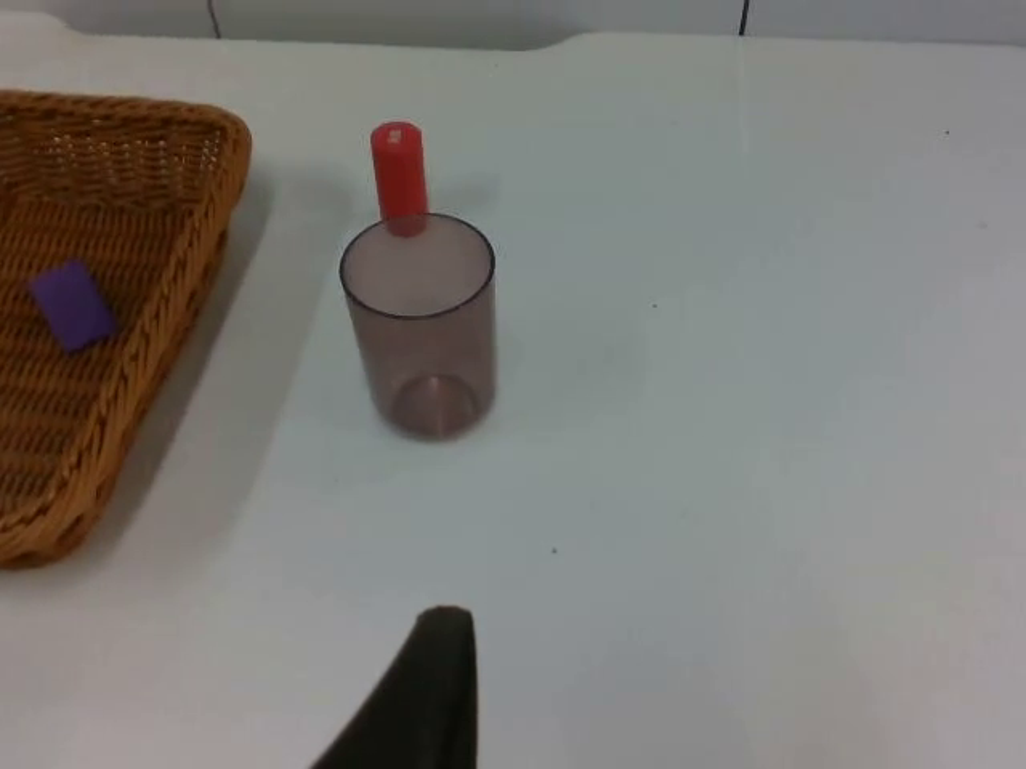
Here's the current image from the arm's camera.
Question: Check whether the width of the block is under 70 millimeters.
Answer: Yes.

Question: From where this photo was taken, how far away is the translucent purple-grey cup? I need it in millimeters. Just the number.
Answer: 419

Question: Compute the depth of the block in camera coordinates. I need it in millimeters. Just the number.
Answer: 511

